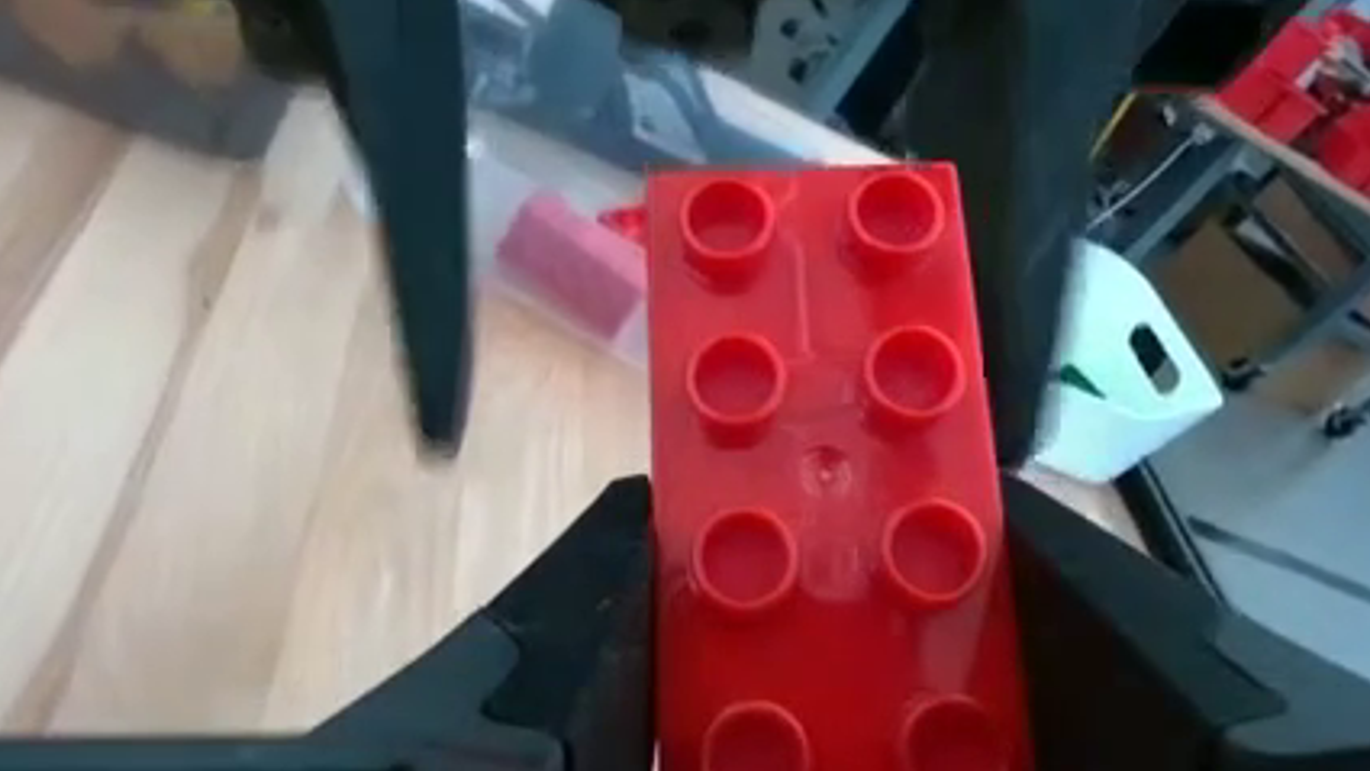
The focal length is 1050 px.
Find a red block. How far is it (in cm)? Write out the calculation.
Position in the image: (839, 650)
Edges: (656, 518), (997, 505)
Size in the image = √((997 − 656)² + (518 − 505)²) = 341 px
Real size ≈ 3.0 cm
Depth = focal length × real size ÷ size in the image = 1050 × 3.0 ÷ 341 = 9.2 cm
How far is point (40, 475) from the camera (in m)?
0.270
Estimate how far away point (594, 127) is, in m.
0.538
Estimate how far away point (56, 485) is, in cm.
27.0
